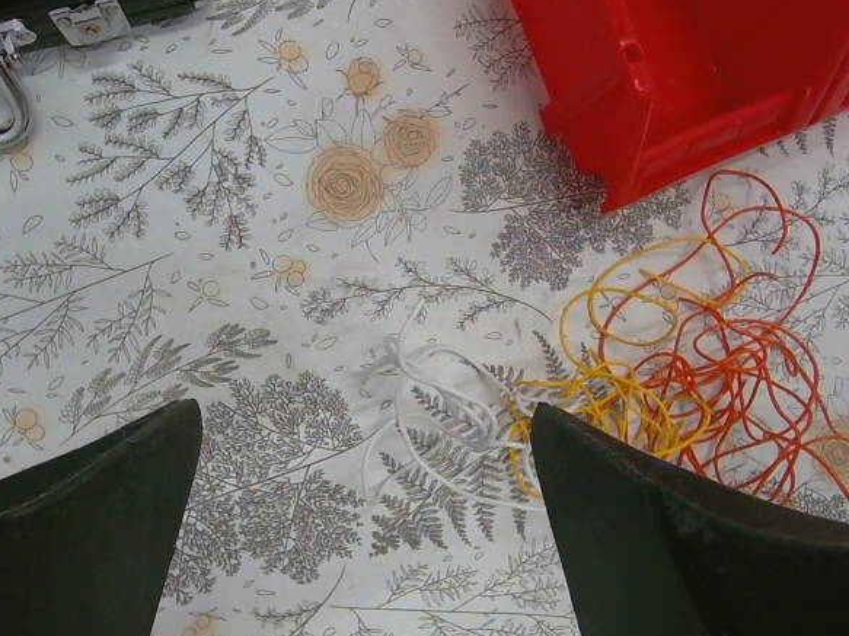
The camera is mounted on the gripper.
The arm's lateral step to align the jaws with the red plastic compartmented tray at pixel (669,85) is 16.3 cm to the right.
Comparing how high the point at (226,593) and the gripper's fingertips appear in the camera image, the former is lower.
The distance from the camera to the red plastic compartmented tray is 31.0 cm.
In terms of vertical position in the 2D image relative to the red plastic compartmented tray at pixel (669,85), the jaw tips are further down.
